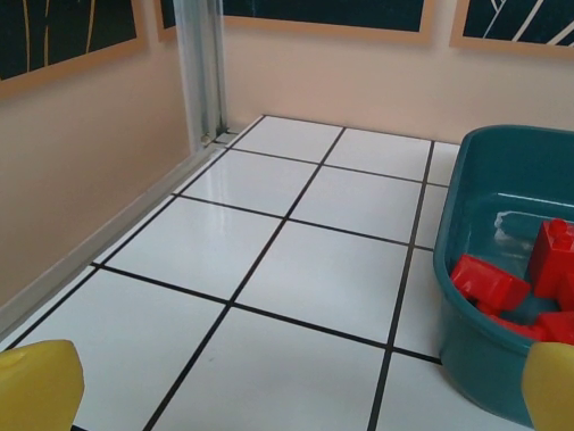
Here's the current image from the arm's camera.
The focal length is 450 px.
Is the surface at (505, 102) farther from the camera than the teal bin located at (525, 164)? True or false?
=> True
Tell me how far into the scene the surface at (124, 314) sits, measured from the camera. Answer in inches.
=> The camera sees the surface at (124, 314) at a depth of 10.8 inches.
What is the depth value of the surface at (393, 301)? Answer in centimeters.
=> The depth of the surface at (393, 301) is 28.5 centimeters.
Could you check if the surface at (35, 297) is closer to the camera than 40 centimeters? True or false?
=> True
